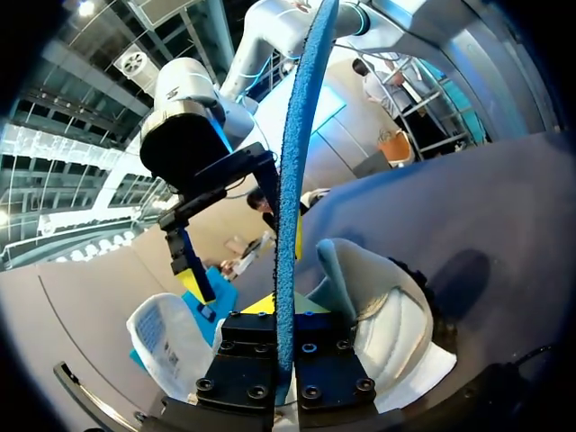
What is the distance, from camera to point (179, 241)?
6.31 inches

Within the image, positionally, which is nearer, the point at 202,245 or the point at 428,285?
the point at 428,285

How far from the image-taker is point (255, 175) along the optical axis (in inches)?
6.57

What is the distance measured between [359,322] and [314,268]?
0.308 metres

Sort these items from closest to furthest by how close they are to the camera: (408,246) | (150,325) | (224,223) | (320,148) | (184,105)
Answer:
1. (150,325)
2. (184,105)
3. (408,246)
4. (320,148)
5. (224,223)

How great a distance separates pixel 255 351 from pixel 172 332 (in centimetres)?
7.5

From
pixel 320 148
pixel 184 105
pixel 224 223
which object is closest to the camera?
pixel 184 105

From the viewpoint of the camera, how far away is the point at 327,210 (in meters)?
0.711

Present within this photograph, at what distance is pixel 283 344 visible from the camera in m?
0.063

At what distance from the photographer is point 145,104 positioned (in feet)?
9.918

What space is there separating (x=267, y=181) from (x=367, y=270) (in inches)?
4.61

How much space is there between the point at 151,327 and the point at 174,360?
0.031 m

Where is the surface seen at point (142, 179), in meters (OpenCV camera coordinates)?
(-4.970, -1.415, 5.104)

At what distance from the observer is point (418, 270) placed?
6.50 inches

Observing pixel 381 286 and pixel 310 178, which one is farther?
pixel 310 178

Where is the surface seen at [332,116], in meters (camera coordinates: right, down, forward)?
(0.463, -1.042, 1.670)

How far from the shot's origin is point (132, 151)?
11.728ft

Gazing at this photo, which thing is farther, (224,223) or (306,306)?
(224,223)

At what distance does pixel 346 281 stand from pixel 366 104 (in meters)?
2.417

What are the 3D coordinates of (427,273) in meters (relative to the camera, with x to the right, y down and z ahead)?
(0.144, 0.054, 0.151)

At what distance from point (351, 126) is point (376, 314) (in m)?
2.181

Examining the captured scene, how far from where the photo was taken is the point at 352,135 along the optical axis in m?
1.855

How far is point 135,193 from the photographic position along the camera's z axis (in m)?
5.240
